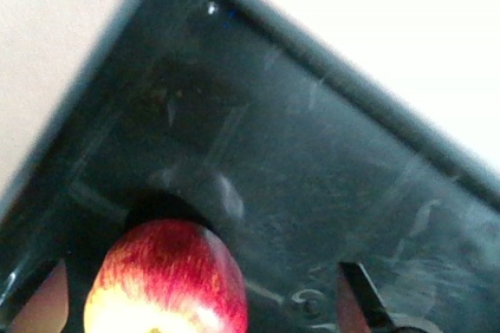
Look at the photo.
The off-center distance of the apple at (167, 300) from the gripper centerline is 15 millimeters to the left.
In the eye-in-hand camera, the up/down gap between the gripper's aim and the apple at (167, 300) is 16 millimeters down.
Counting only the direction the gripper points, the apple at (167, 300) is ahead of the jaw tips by 20 millimeters.
